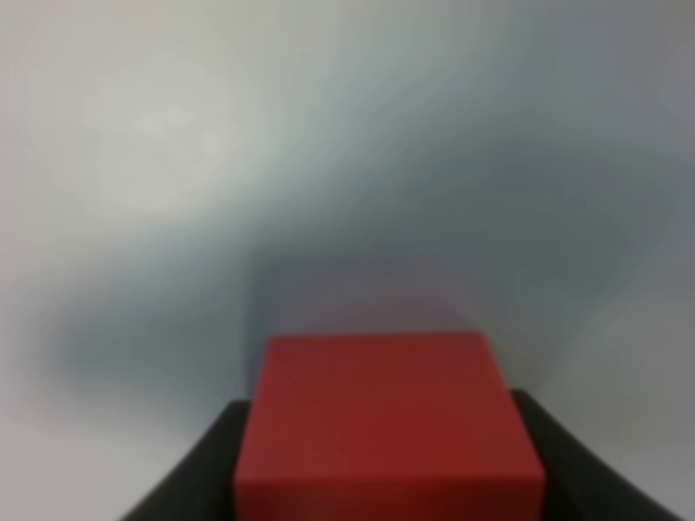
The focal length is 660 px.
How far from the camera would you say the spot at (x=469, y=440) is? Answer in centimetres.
Roughly 10 centimetres

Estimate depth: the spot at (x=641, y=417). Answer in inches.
Roughly 6 inches

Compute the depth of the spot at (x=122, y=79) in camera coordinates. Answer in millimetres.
Roughly 113 millimetres

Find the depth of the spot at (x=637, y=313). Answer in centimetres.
Roughly 13 centimetres

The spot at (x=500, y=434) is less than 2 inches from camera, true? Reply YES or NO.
NO

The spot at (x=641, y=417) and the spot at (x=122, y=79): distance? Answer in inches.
Roughly 5 inches

